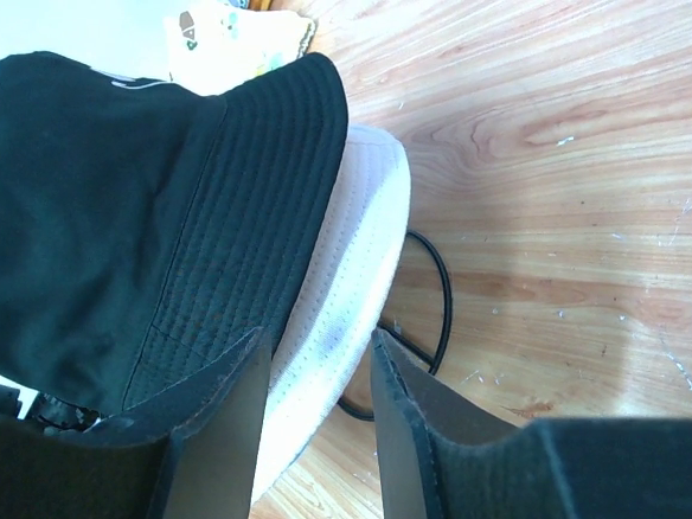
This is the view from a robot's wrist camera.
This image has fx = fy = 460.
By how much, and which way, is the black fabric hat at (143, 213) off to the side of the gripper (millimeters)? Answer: Left: 74 millimeters
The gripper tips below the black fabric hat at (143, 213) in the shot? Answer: Yes
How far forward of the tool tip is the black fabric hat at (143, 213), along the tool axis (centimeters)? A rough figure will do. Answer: 6 centimeters
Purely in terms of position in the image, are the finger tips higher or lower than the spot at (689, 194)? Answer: Lower
